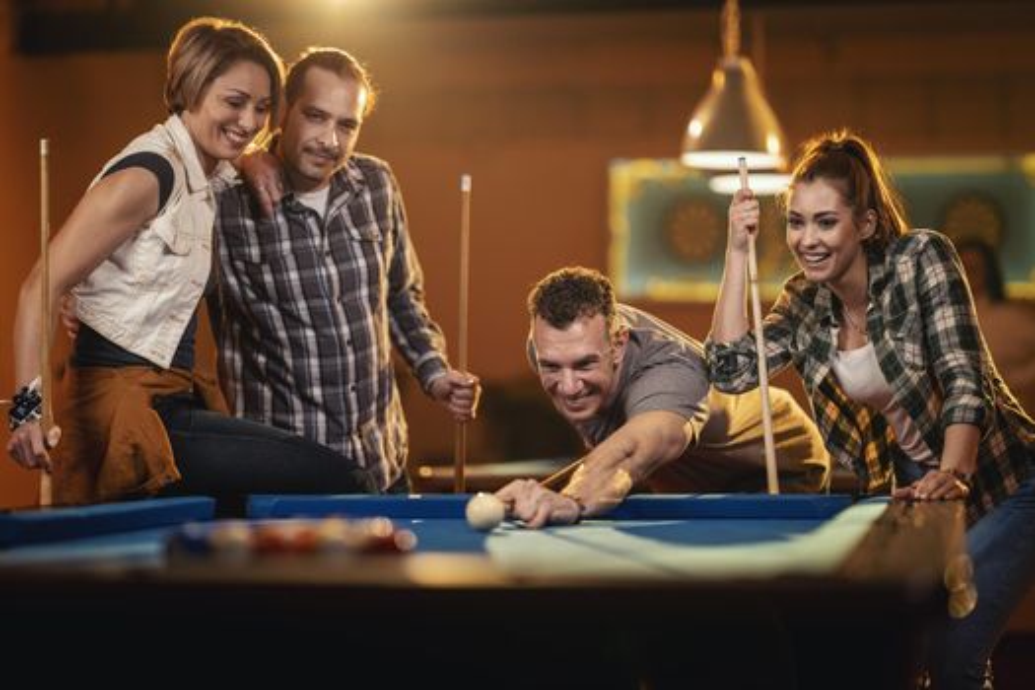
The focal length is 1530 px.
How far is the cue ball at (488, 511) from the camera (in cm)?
241.8
